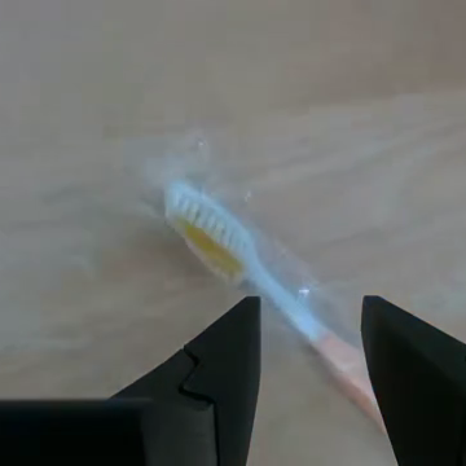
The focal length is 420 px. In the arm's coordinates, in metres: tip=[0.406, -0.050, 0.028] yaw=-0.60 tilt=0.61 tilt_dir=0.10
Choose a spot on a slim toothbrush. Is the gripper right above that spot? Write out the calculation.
Slim toothbrush: at (218, 237)
Spot straight below the gripper: (260, 299)
Gap right in the picture: about -0.014 m
Gap up in the picture: about 0.019 m
Picture right, in the arm's axes = (cos(yaw), sin(yaw)) = (cos(-0.60), sin(-0.60)) = (0.825, -0.565)
Picture up, in the arm's axes = (-sin(yaw), cos(yaw)) = (0.565, 0.825)
Move = gap right * picture right + gap up * picture up = -0.014 * (0.825, -0.565) + 0.019 * (0.565, 0.825) = (-0.001, 0.024) m
New position = tip + move = (0.406, -0.050) + (-0.001, 0.024) = (0.405, -0.026) m
Distance to move = sqrt((-0.001)^2 + 0.024^2) = 0.024 m
Lined up (within 0.02 m)? 0.024 >= 0.02, so no
